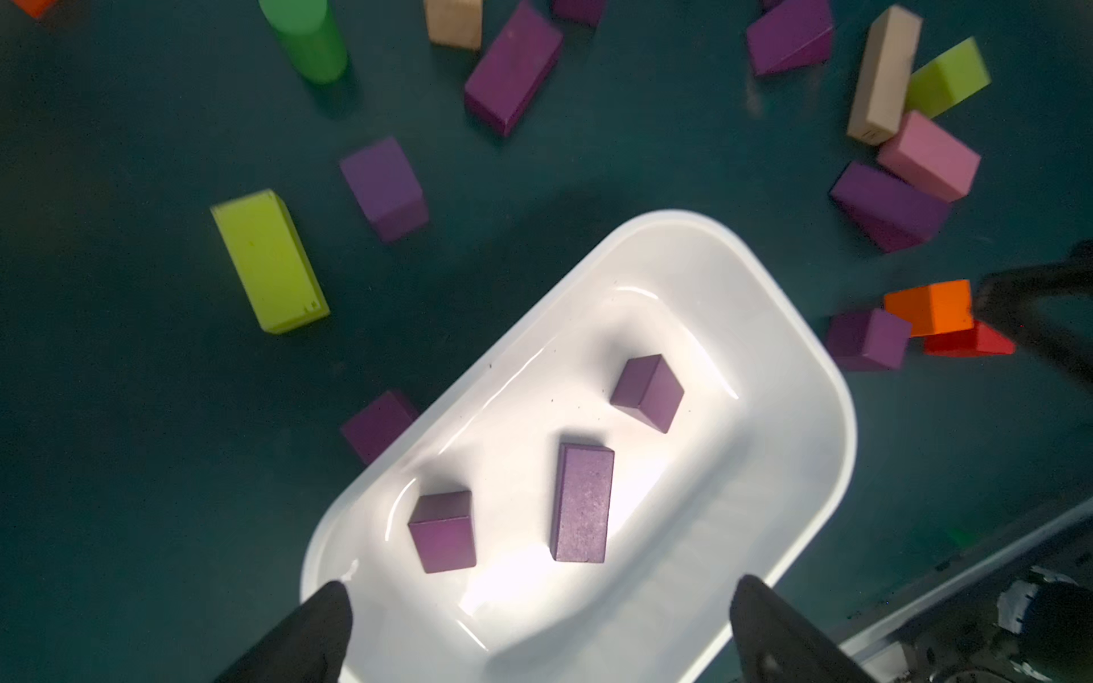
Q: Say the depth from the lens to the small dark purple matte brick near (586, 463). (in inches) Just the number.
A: 8.5
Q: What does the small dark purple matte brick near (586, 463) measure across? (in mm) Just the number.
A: 30
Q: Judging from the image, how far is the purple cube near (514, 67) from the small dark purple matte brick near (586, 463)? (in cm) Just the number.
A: 20.9
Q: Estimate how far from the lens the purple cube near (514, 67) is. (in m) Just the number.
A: 0.211
